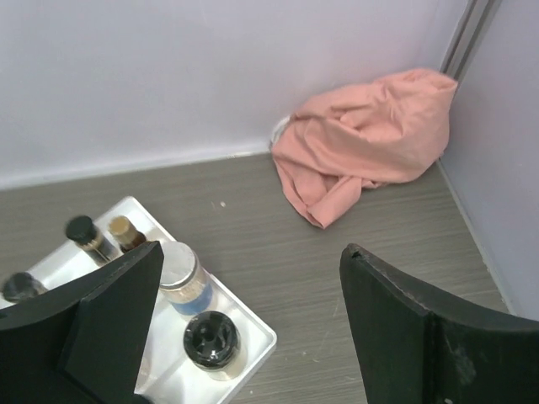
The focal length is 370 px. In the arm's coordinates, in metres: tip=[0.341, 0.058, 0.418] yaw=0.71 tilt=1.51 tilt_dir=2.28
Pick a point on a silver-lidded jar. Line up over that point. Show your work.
Silver-lidded jar: pixel (186, 285)
Where the gripper would land: (285, 403)
Error right in the image ~ -0.104 m
Error up in the image ~ 0.104 m
Image right, in the arm's axes = (cos(yaw), sin(yaw)) = (cos(0.71), sin(0.71)) = (0.758, 0.652)
Image up, in the arm's axes = (-sin(yaw), cos(yaw)) = (-0.652, 0.758)
Move = error right * image right + error up * image up = -0.104 * (0.758, 0.652) + 0.104 * (-0.652, 0.758) = (-0.147, 0.011) m
New position = tip + move = (0.341, 0.058) + (-0.147, 0.011) = (0.194, 0.069) m
Length of the move = sqrt((-0.147)**2 + 0.011**2) = 0.147 m
Lined up before the move (within 0.02 m)? 0.147 >= 0.02, so no
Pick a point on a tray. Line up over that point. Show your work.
Tray: pixel (173, 382)
Where the gripper would land: (285, 403)
Error right in the image ~ -0.150 m
Error up in the image ~ 0.028 m
Image right, in the arm's axes = (cos(yaw), sin(yaw)) = (cos(0.71), sin(0.71)) = (0.758, 0.652)
Image up, in the arm's axes = (-sin(yaw), cos(yaw)) = (-0.652, 0.758)
Move = error right * image right + error up * image up = -0.150 * (0.758, 0.652) + 0.028 * (-0.652, 0.758) = (-0.132, -0.077) m
New position = tip + move = (0.341, 0.058) + (-0.132, -0.077) = (0.209, -0.019) m
Length of the move = sqrt((-0.132)**2 + (-0.077)**2) = 0.153 m
Lined up before the move (within 0.02 m)? 0.153 >= 0.02, so no
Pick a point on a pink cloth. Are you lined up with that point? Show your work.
Pink cloth: pixel (365, 136)
Where the gripper would land: (285, 403)
Error right in the image ~ 0.139 m
Error up in the image ~ 0.325 m
Image right, in the arm's axes = (cos(yaw), sin(yaw)) = (cos(0.71), sin(0.71)) = (0.758, 0.652)
Image up, in the arm's axes = (-sin(yaw), cos(yaw)) = (-0.652, 0.758)
Move = error right * image right + error up * image up = 0.139 * (0.758, 0.652) + 0.325 * (-0.652, 0.758) = (-0.107, 0.337) m
New position = tip + move = (0.341, 0.058) + (-0.107, 0.337) = (0.234, 0.395) m
Length of the move = sqrt((-0.107)**2 + 0.337**2) = 0.354 m
Lined up (within 0.02 m)? 0.354 >= 0.02, so no
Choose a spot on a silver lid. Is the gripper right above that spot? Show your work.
Silver lid: pixel (181, 258)
Where the gripper would land: (285, 403)
Error right in the image ~ -0.109 m
Error up in the image ~ 0.131 m
Image right, in the arm's axes = (cos(yaw), sin(yaw)) = (cos(0.71), sin(0.71)) = (0.758, 0.652)
Image up, in the arm's axes = (-sin(yaw), cos(yaw)) = (-0.652, 0.758)
Move = error right * image right + error up * image up = -0.109 * (0.758, 0.652) + 0.131 * (-0.652, 0.758) = (-0.168, 0.028) m
New position = tip + move = (0.341, 0.058) + (-0.168, 0.028) = (0.173, 0.086) m
Length of the move = sqrt((-0.168)**2 + 0.028**2) = 0.170 m
Lined up (within 0.02 m)? 0.170 >= 0.02, so no
